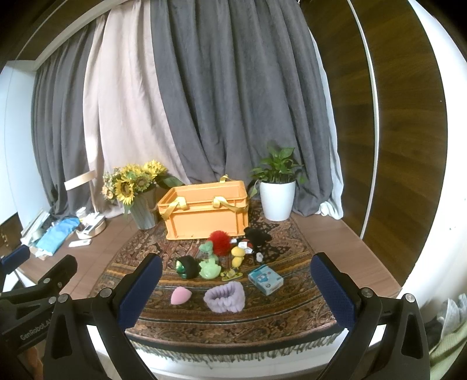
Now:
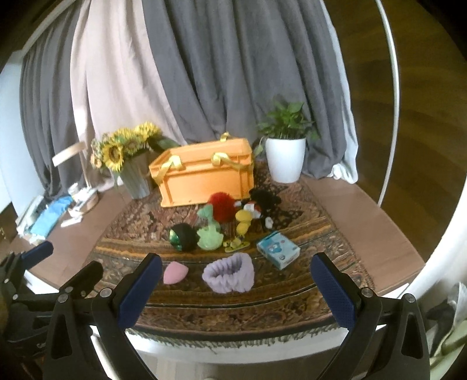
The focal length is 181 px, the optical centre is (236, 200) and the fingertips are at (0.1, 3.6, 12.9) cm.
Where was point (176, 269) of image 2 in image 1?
[181, 293]
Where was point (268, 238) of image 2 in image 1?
[257, 270]
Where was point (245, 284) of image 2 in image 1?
[238, 305]
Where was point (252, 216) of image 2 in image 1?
[245, 252]
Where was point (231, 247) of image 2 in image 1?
[227, 277]
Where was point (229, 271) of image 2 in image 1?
[225, 295]
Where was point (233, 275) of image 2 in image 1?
[228, 298]
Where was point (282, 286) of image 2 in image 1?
[267, 308]
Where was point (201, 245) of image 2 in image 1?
[202, 274]
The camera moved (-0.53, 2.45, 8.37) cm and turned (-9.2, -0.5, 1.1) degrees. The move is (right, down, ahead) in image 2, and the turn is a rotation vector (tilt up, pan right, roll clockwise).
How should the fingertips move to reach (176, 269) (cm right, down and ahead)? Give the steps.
Match in image 1: (181, 293)
Lens distortion: too large to triangulate
Depth ≈ 30.2 cm
Right of the camera ≈ -11.1 cm
Down from the camera ≈ 12.7 cm
Offset = (right, down, depth) − fingertips = (-11.1, 12.7, 30.2) − (0.1, 3.6, 12.9) = (-11.2, 9.1, 17.3) cm
If I closed now, would that point be between the fingertips? no
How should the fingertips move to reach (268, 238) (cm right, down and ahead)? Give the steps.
Match in image 1: (257, 270)
Lens distortion: small
Corrected for the turn = (257, 270) rotated by (9.2, 0.5, -1.1) degrees = (259, 238)
Disparity in x = 259 − 268 = -9 px, too small to triangulate
Depth ≈ 35.0 cm
Right of the camera ≈ 6.3 cm
Down from the camera ≈ 7.6 cm
Offset = (right, down, depth) − fingertips = (6.3, 7.6, 35.0) − (0.1, 3.6, 12.9) = (6.2, 4.0, 22.1) cm
If I closed now, would that point be between the fingertips? no
